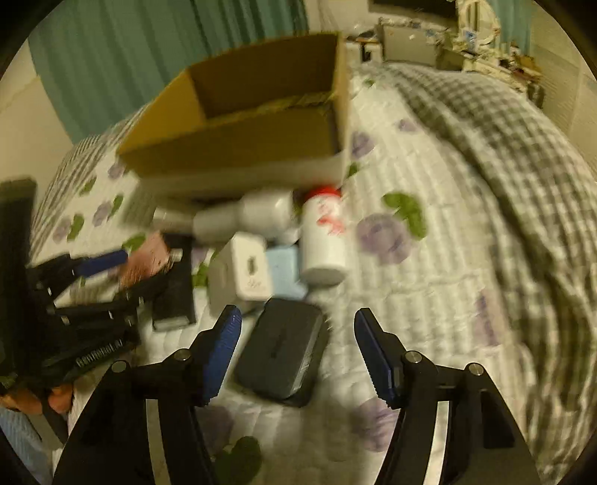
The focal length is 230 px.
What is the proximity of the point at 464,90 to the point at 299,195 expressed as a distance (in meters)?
0.282

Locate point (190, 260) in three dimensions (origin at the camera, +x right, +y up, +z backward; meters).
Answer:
(-0.106, -0.010, -0.209)

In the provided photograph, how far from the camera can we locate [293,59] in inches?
8.62

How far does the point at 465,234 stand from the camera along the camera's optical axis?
0.496ft

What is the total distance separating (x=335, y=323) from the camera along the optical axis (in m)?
0.160

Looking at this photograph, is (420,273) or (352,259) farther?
(352,259)

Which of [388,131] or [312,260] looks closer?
[312,260]

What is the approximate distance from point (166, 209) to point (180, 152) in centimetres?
7.9

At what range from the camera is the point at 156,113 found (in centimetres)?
20.3

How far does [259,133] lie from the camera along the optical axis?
138 mm

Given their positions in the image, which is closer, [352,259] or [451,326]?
[451,326]

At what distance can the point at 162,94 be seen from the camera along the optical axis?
0.661ft

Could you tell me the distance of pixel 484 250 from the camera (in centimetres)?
14.0

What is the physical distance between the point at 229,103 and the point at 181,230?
0.220 metres

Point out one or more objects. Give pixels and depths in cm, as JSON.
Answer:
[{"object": "black charger", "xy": [282, 349], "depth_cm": 12.8}, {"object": "red-capped white bottle", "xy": [325, 239], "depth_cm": 16.7}]

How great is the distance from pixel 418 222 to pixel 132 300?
23.2 centimetres

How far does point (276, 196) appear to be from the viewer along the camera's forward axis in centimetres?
17.8

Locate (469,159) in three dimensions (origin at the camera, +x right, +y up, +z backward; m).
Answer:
(0.174, 0.093, -0.172)
